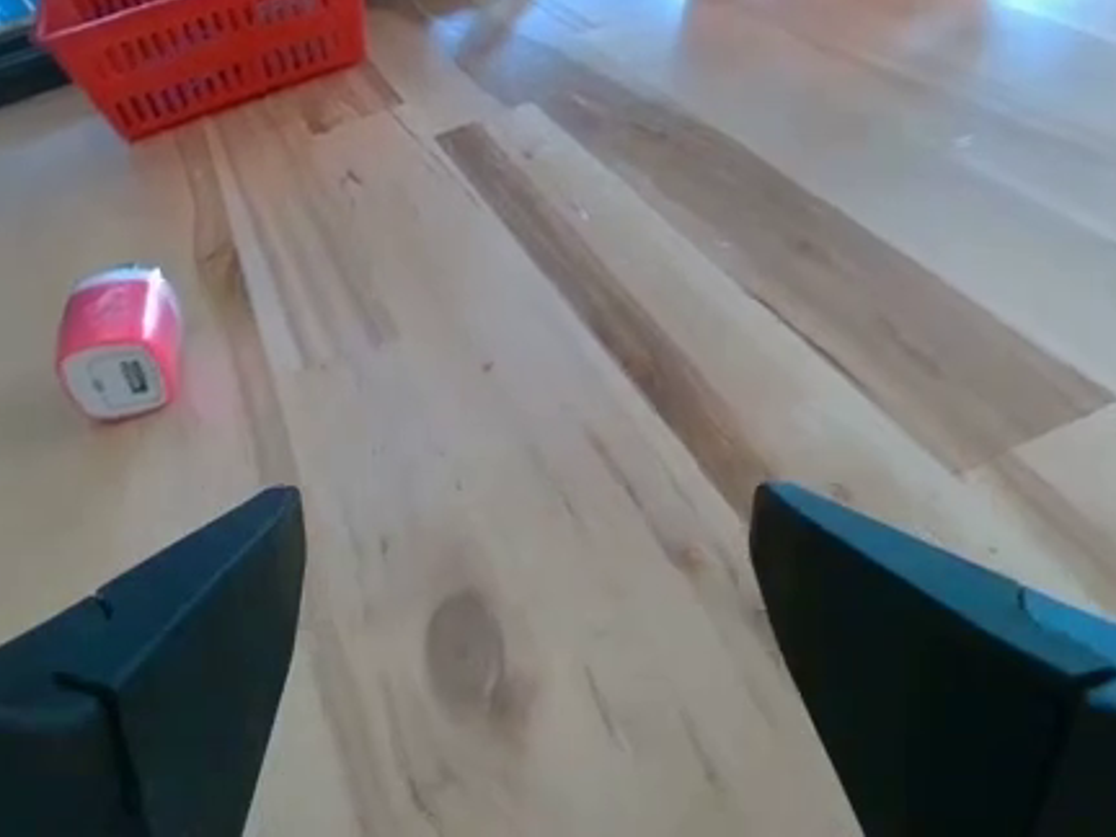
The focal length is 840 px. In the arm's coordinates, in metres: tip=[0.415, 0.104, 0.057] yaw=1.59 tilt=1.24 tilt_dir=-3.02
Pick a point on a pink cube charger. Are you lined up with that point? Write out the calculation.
Pink cube charger: pixel (120, 329)
Going straight down, the gripper lands at: (623, 744)
Gap right in the image ≈ -0.118 m
Gap up in the image ≈ 0.111 m
Image right, in the arm's axes = (cos(yaw), sin(yaw)) = (cos(1.59), sin(1.59)) = (-0.019, 1.000)
Image up, in the arm's axes = (-sin(yaw), cos(yaw)) = (-1.000, -0.019)
Move = gap right × image right + gap up × image up = -0.118 × (-0.019, 1.000) + 0.111 × (-1.000, -0.019) = (-0.109, -0.120) m
New position = tip + move = (0.415, 0.104) + (-0.109, -0.120) = (0.306, -0.016) m
Length of the move = √((-0.109)² + (-0.120)²) = 0.162 m
Lined up (within 0.02 m)? 0.162 ≥ 0.02, so no
